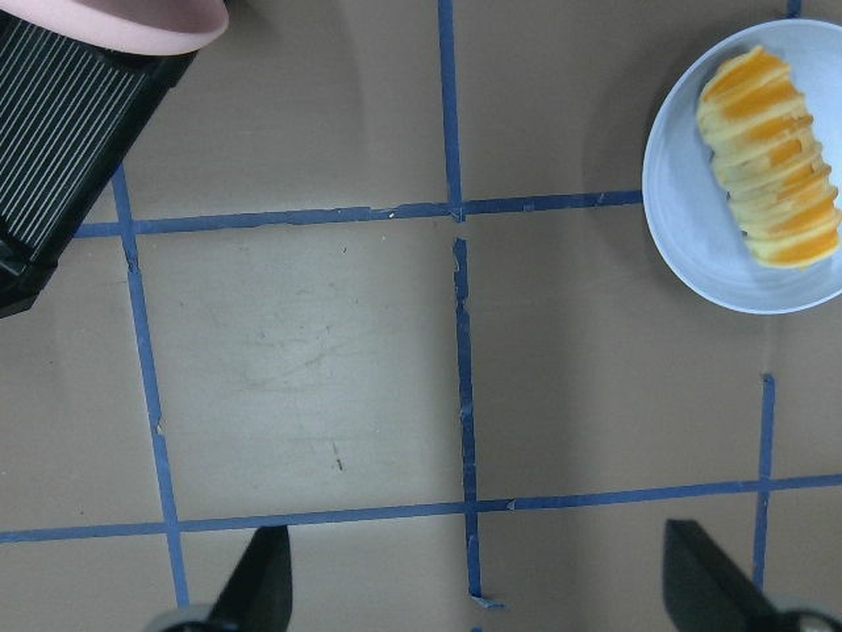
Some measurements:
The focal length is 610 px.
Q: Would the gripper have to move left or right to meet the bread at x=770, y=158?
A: Right
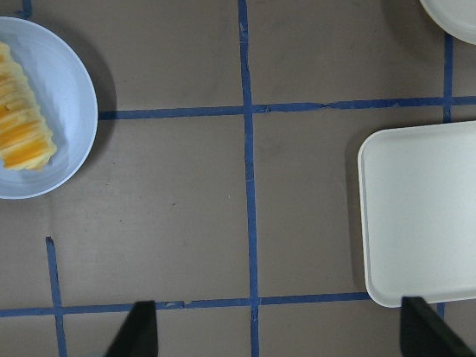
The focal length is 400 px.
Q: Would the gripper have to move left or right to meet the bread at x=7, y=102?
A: Left
